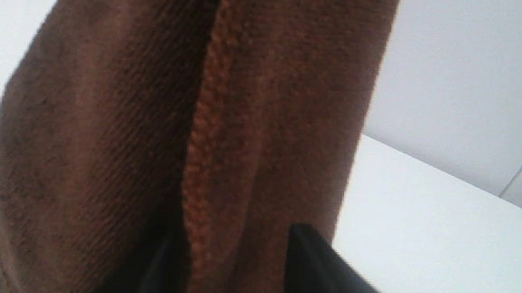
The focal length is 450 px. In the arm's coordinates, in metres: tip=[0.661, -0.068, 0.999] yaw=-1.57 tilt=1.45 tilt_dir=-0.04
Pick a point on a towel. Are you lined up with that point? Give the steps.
Towel: at (214, 119)
Spot straight below the gripper: (232, 257)
Offset right in the picture ≈ -0.019 m
Offset up in the picture ≈ -0.007 m (measured in the arm's xy plane; from this camera angle, the point appears above the landing spot)
Picture right, in the arm's axes = (cos(yaw), sin(yaw)) = (cos(-1.57), sin(-1.57)) = (0.001, -1.000)
Picture up, in the arm's axes = (-sin(yaw), cos(yaw)) = (1.000, 0.001)
Move = offset right · picture right + offset up · picture up = -0.019 · (0.001, -1.000) + (-0.007) · (1.000, 0.001) = (-0.007, 0.019) m
Target = tip + move = (0.661, -0.068) + (-0.007, 0.019) = (0.654, -0.049) m
Distance to move = √((-0.007)² + 0.019²) = 0.02025 m
Lined up (within 0.02 m)? 0.02025 ≥ 0.02, so no
